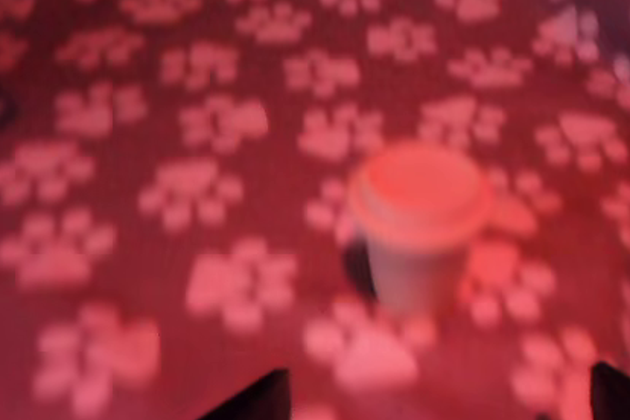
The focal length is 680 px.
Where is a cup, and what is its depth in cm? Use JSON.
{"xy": [420, 198], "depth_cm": 16.5}
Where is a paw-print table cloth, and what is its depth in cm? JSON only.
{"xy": [210, 35], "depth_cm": 29.6}
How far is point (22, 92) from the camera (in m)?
0.261
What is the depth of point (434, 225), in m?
0.162
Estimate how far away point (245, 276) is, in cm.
19.9
